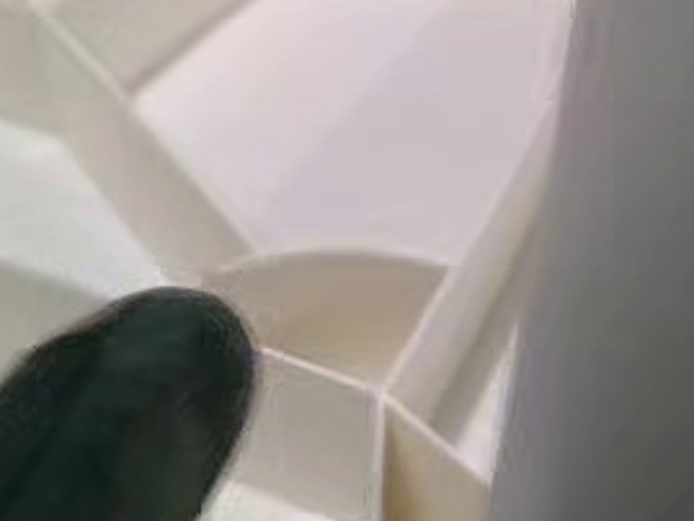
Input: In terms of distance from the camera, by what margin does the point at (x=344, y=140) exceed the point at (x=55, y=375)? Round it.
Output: 5 inches
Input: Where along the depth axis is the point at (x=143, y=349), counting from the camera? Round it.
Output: 3 inches
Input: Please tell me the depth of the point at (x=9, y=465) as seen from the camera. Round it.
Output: 3 inches
